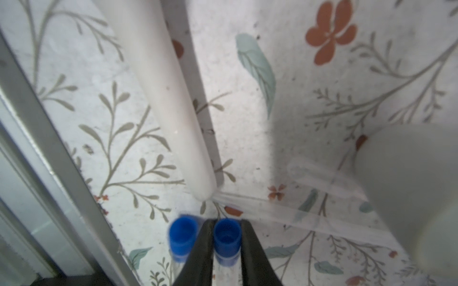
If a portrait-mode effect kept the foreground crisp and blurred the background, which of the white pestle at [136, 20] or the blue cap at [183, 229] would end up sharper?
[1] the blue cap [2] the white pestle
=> 2
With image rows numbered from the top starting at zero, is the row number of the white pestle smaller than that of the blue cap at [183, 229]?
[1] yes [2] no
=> 1
